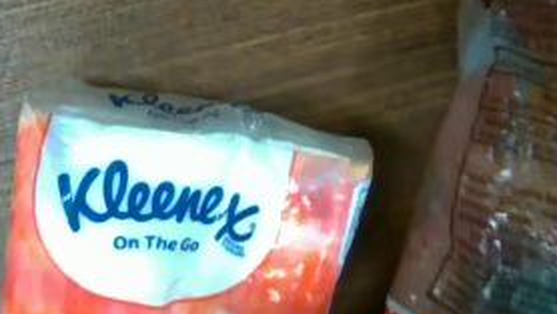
Which is the far one, the spot at pixel 543,191 or the spot at pixel 397,143? Reply in plain English. That would be the spot at pixel 397,143.
Can you tell if the spot at pixel 307,119 is more than 0.3 m away from the camera? No.
How far from the camera would you say the spot at pixel 153,231 is? Reply in plain English. Around 0.093 m.
How much is the distance from the spot at pixel 307,119 to the spot at pixel 227,107? Reply in plain English. Approximately 0.016 m.
Give me the range from the camera to the spot at pixel 319,63. Reply in plain English. Approximately 0.116 m.
What is the distance between the camera and the spot at pixel 227,107? Reply in plain English. Maybe 0.109 m.
Let me know the depth of the spot at pixel 389,249. Reply in plain English. I'd say 0.123 m.
The spot at pixel 153,231 is how far from the spot at pixel 319,63? Reply in plain English. It's about 0.044 m.
